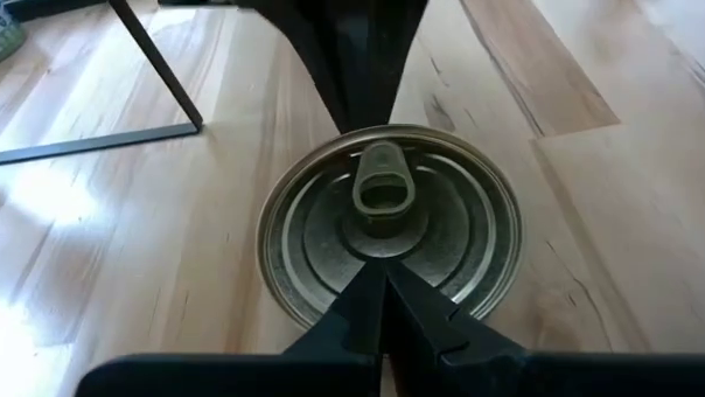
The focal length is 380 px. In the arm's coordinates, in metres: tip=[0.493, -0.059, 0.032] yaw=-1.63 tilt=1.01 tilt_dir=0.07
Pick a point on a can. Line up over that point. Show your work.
Can: at (456, 244)
Going straight down, the gripper lands at: (402, 333)
Offset right in the image ~ 0.022 m
Offset up in the image ~ 0.013 m
Image right, in the arm's axes = (cos(yaw), sin(yaw)) = (cos(-1.63), sin(-1.63)) = (-0.059, -0.998)
Image up, in the arm's axes = (-sin(yaw), cos(yaw)) = (0.998, -0.059)
Move = offset right * image right + offset up * image up = 0.022 * (-0.059, -0.998) + 0.013 * (0.998, -0.059) = (0.012, -0.023) m
New position = tip + move = (0.493, -0.059) + (0.012, -0.023) = (0.505, -0.082) m
Distance to move = sqrt(0.012**2 + (-0.023)**2) = 0.026 m
Lined up before moving (within 0.02 m)? 0.026 >= 0.02, so no
